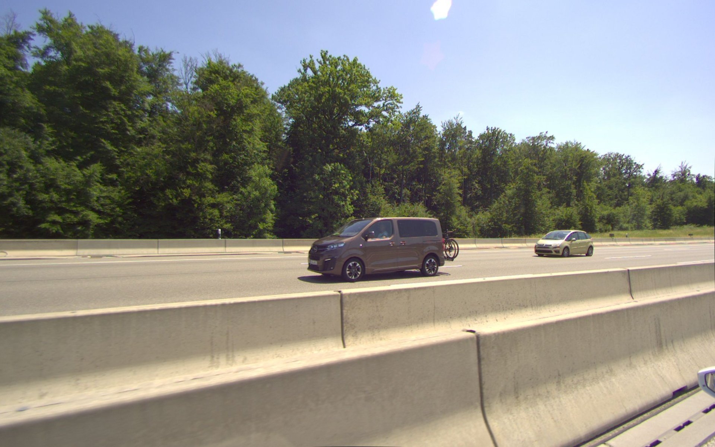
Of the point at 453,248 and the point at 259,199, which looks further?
the point at 259,199

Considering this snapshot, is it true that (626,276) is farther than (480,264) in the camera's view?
No

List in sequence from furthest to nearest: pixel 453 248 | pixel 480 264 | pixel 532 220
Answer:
pixel 532 220 > pixel 480 264 > pixel 453 248

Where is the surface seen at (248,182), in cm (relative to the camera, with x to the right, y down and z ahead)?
(-1315, -491, 4325)

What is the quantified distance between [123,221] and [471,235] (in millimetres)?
34080

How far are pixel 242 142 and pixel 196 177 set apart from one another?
31.2 feet

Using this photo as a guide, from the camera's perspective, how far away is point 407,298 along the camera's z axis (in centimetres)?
426

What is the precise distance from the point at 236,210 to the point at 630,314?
131 feet

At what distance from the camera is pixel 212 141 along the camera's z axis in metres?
40.6

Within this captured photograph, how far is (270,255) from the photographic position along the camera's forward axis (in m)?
18.5

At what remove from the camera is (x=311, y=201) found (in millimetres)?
44938

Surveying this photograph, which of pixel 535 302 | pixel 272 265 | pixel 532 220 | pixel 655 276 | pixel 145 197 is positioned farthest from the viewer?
pixel 532 220

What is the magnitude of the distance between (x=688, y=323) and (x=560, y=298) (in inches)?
70.8

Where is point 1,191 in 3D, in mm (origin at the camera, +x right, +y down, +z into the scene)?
(-30047, -2776, 30700)

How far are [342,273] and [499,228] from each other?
65.1m

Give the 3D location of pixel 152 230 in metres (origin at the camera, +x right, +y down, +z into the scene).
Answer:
(-20.84, 0.35, 36.81)

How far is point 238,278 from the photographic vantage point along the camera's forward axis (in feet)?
34.3

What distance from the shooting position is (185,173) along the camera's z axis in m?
36.8

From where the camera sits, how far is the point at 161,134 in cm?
3819

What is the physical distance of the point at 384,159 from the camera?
2989 inches

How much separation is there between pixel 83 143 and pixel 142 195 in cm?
685

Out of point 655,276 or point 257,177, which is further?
point 257,177

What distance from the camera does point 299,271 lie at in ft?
40.1
